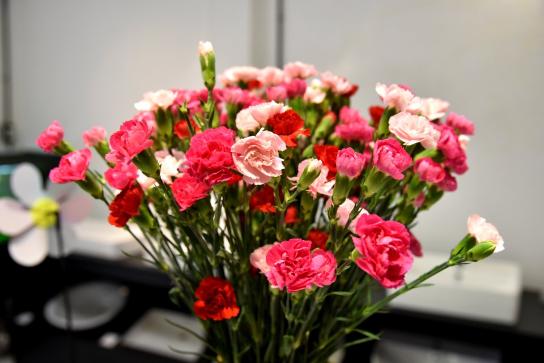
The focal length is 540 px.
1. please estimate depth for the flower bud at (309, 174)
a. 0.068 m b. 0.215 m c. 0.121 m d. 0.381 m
d. 0.381 m
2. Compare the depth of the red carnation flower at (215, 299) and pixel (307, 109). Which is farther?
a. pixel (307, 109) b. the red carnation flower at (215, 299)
a. pixel (307, 109)
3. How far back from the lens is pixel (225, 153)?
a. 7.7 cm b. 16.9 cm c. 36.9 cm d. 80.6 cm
c. 36.9 cm
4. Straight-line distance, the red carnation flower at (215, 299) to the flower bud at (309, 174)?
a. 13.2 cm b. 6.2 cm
a. 13.2 cm
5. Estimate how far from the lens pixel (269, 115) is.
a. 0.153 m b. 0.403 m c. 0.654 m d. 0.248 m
b. 0.403 m
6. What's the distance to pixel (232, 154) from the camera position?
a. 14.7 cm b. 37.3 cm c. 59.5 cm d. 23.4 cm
b. 37.3 cm
